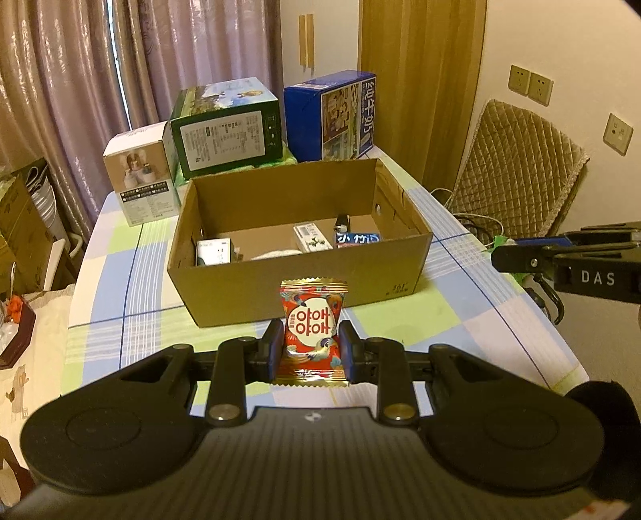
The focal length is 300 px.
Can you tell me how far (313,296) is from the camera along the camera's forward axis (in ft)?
0.546

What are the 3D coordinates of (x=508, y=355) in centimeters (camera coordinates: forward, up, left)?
(35.9, -15.4, -29.5)

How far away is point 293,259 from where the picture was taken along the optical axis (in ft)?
1.137

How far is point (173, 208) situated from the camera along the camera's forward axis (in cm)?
60.2

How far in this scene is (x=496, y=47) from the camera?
2.295ft

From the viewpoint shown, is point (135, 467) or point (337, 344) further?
point (337, 344)

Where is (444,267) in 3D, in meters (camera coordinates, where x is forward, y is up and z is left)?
(0.500, -0.025, -0.236)

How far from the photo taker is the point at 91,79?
38.07 inches

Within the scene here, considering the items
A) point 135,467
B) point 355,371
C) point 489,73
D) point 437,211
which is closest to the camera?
point 135,467

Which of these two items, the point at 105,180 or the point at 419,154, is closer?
the point at 419,154

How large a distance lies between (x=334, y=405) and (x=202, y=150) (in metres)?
0.481

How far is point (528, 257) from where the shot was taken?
15.8cm

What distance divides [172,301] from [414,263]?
385 millimetres

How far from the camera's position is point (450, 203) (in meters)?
1.091

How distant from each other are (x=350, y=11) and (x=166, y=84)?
1013 mm

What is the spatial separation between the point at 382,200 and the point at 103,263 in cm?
57.1

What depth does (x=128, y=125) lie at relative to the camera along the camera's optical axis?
1220mm

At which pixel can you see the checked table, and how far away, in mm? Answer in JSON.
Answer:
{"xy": [460, 320], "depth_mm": 417}
